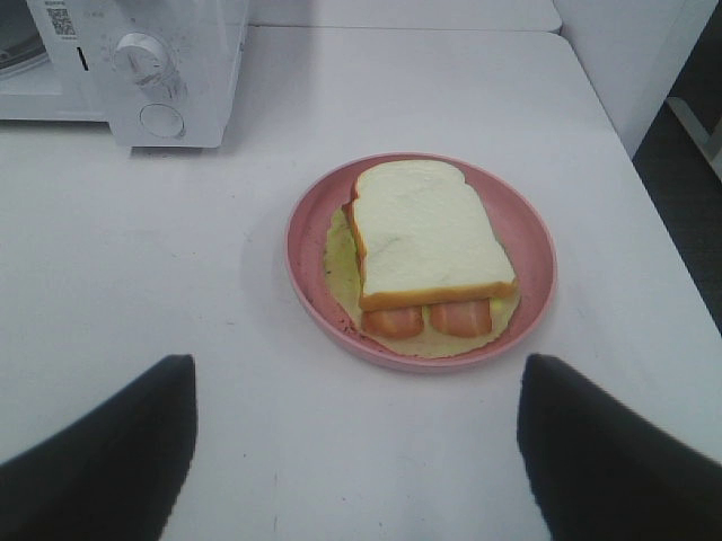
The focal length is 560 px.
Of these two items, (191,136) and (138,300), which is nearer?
(138,300)

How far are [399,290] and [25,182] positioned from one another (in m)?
0.353

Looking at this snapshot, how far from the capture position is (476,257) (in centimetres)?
39.0

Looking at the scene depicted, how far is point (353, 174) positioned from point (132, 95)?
0.631 ft

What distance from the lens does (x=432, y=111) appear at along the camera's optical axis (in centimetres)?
58.8

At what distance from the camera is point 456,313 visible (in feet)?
1.262

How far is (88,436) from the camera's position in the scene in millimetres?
82

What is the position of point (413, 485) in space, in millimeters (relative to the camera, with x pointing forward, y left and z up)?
(340, -32, -143)

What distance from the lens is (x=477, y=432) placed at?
0.363 m

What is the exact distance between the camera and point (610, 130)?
0.577 m

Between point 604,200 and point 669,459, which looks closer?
point 669,459

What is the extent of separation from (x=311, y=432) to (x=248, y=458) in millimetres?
41

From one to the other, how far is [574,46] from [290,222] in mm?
459

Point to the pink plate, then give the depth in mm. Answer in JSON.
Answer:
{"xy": [529, 230], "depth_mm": 455}

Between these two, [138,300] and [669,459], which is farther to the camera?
[138,300]

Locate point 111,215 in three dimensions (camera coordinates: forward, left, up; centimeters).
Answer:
(47.6, 20.9, 2.7)

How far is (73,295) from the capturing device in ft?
1.384

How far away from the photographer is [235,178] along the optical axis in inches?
20.08
